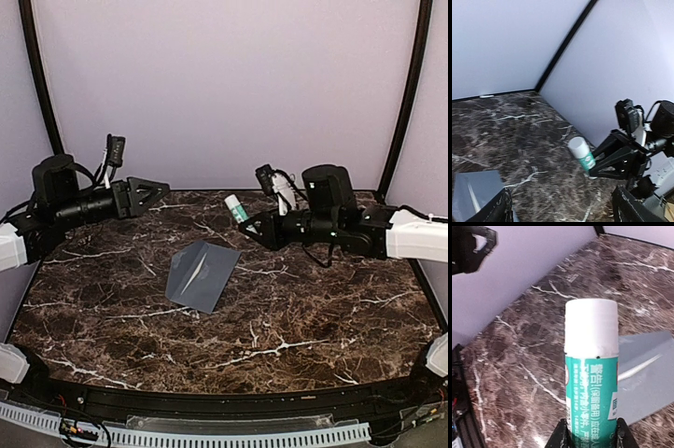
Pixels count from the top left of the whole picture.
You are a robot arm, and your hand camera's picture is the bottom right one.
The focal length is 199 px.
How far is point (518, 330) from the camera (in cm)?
54.2
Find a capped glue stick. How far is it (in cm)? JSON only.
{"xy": [590, 360], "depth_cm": 7.5}
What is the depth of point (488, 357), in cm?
51.6
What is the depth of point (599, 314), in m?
0.078
